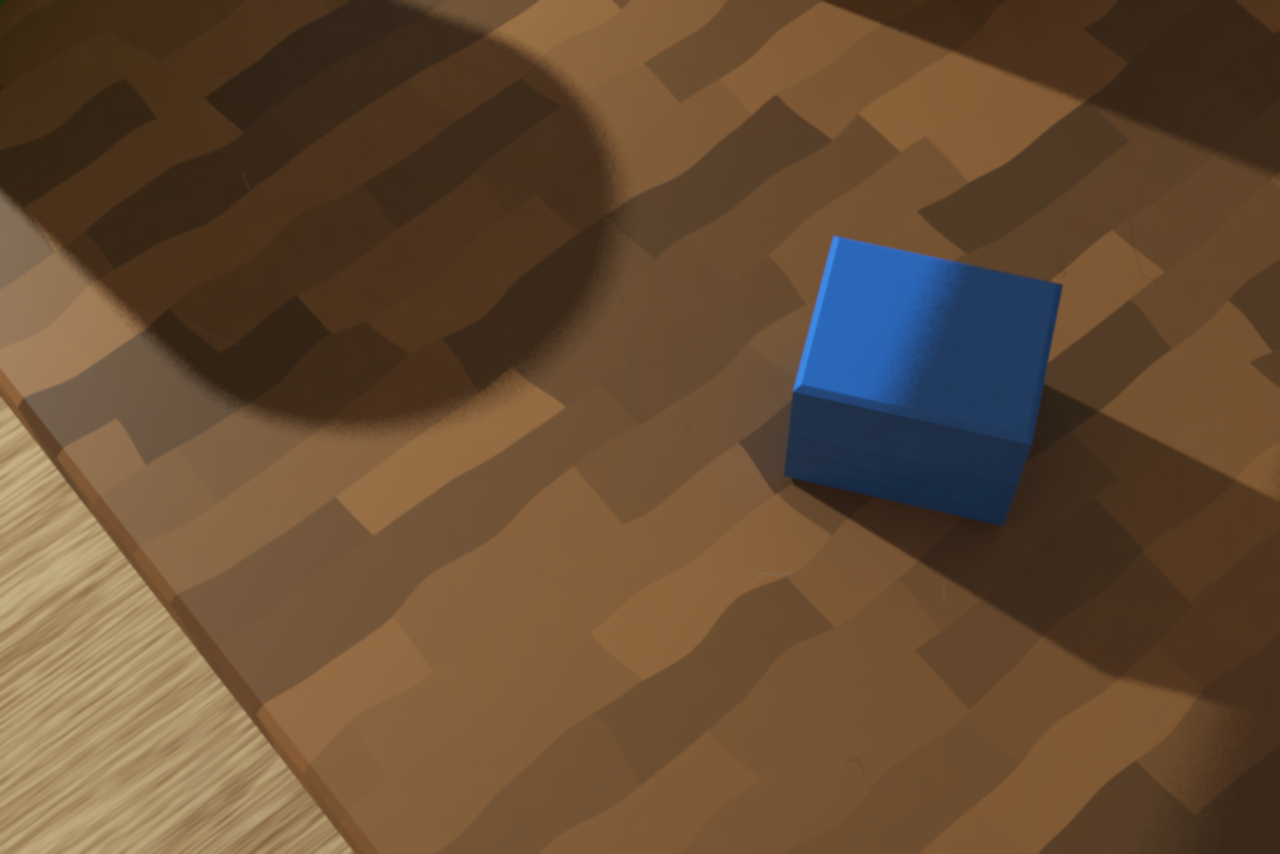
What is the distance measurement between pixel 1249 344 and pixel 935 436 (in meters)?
0.084

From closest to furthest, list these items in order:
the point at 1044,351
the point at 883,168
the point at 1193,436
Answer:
the point at 1044,351
the point at 1193,436
the point at 883,168

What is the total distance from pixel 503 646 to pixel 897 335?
94 millimetres

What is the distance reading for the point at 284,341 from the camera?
0.409m

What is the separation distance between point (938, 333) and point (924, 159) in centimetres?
7.4

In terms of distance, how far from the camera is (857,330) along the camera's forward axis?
0.365m

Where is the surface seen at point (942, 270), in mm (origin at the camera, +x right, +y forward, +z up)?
(56, 371, 29)

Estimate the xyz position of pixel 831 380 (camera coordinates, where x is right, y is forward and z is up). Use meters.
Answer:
(0.035, 0.361, 0.008)

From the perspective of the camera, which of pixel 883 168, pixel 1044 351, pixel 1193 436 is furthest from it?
pixel 883 168

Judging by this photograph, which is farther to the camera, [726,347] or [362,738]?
[726,347]

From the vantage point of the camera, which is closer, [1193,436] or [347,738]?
[347,738]

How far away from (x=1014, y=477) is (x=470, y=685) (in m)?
0.108

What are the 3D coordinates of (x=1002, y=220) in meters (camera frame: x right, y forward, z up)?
(0.076, 0.420, 0.043)

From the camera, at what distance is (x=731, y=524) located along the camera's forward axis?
389mm

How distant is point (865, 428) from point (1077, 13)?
133mm

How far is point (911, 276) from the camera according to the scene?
14.58 inches

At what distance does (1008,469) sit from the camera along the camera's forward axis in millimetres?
365

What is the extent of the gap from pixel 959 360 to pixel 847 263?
28 millimetres

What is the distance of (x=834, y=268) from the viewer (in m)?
0.371

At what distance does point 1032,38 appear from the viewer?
44.1 cm

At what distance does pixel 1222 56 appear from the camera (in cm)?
43.8

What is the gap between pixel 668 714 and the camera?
371mm

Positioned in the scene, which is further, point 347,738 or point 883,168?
point 883,168
